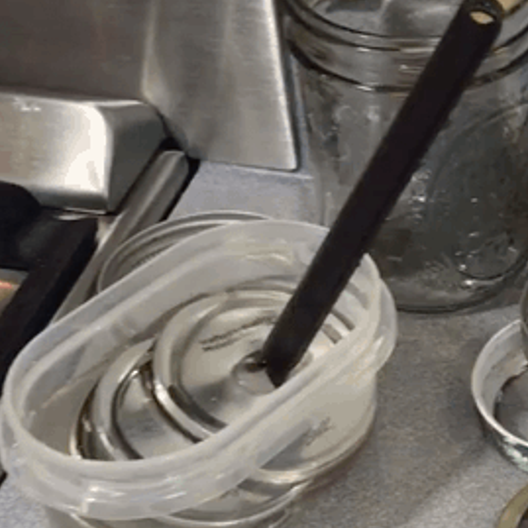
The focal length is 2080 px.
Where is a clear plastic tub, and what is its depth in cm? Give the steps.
Location: (201, 462)
Edges: (16, 485), (377, 273)
Size in the image = sqrt((377 - 16)**2 + (485 - 273)**2) = 419 px
Real size ~ 13.2 cm
Depth = focal length * real size / size in the image = 2080 * 13.2 / 419 = 65.5 cm
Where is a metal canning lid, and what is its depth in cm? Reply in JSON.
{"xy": [156, 436], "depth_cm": 66.9}
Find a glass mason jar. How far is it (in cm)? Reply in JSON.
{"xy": [371, 73], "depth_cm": 70.1}
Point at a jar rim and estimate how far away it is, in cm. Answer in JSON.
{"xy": [383, 40], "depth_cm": 68.5}
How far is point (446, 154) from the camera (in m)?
0.74
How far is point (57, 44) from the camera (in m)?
0.80
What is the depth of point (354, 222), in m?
0.63
